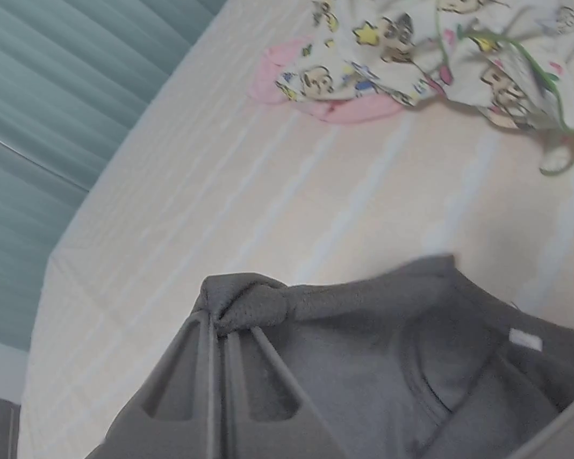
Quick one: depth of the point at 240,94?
47.0 cm from the camera.
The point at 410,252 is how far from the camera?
21.7 cm, roughly.
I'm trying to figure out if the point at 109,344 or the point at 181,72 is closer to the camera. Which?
Should be the point at 109,344.
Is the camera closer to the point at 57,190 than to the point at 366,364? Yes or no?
no
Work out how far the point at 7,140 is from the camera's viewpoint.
I'd estimate 91.0 cm.
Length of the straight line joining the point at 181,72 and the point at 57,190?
Looks like 105.4 cm.
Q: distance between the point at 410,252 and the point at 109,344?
Close to 47.9 cm.
